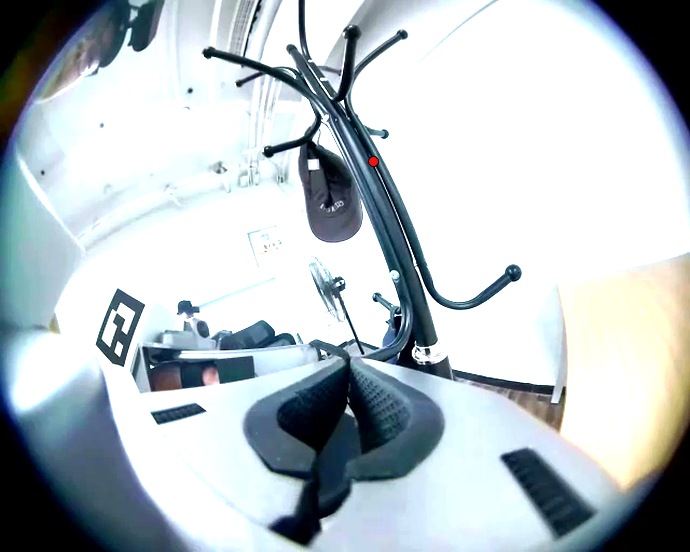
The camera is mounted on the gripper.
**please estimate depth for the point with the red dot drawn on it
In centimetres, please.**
19.9 cm.

